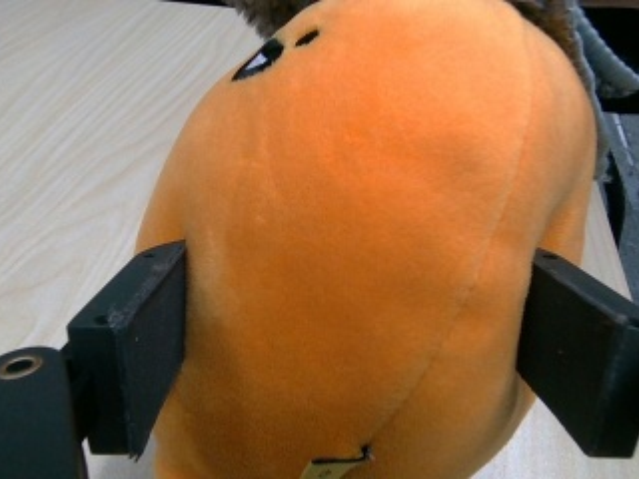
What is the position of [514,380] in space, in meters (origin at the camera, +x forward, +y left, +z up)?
(0.087, -0.039, -0.028)

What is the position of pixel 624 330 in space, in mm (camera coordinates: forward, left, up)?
(64, -44, -13)

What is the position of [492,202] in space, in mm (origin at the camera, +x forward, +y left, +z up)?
(68, -27, 6)

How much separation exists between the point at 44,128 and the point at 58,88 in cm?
5.2

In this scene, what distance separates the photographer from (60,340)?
0.161 m

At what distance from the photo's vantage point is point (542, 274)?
0.080 meters

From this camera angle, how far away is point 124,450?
66mm

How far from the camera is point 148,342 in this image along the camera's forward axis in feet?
0.225

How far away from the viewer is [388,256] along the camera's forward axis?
0.067 meters

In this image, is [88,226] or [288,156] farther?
[88,226]

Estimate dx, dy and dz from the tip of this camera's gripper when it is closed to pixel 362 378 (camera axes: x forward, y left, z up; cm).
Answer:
(-4.3, -0.2, -1.5)

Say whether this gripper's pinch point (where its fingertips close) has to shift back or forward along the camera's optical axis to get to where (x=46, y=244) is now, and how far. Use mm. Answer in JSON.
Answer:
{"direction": "forward", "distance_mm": 80}

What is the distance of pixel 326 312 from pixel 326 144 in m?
0.027

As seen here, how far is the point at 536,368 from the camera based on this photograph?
0.083 meters

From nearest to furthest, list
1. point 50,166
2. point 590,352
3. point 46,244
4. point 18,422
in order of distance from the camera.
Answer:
point 18,422, point 590,352, point 46,244, point 50,166

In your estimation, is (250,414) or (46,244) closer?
(250,414)

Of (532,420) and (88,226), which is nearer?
(532,420)

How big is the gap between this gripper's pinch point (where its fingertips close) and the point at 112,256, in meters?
0.124

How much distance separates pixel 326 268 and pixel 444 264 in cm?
1.8

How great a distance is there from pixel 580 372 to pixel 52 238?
0.209 metres

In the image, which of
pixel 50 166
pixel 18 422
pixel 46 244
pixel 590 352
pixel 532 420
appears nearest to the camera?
pixel 18 422

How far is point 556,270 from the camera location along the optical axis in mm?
80

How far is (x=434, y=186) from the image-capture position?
66mm

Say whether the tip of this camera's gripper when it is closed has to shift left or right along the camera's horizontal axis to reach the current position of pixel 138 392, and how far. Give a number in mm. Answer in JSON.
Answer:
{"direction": "left", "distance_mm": 33}

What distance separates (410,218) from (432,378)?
2.7cm

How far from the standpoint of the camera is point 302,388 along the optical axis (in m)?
0.073
